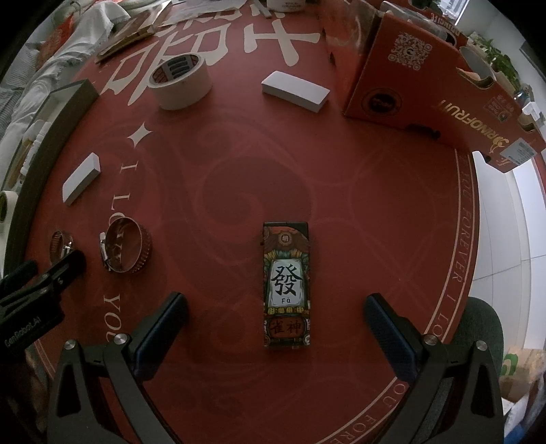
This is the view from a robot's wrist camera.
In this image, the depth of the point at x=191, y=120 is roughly 137 millimetres.
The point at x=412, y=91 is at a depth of 94 millimetres.
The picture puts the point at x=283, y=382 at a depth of 102 millimetres.
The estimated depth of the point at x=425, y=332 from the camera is 106 millimetres.
